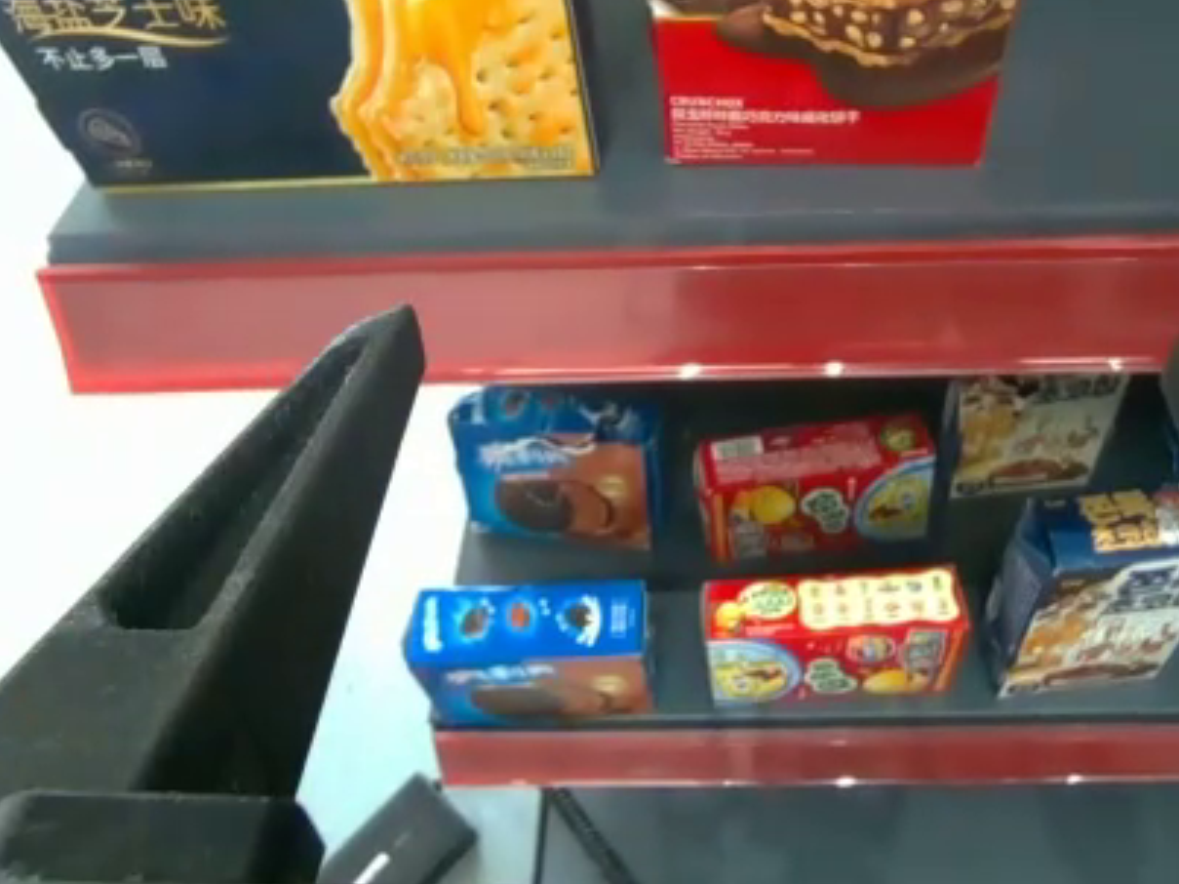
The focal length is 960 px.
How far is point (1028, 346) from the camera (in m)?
0.286
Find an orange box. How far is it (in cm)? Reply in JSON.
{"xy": [817, 636], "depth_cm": 52.1}
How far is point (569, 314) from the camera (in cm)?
28.1
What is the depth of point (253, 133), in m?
0.278
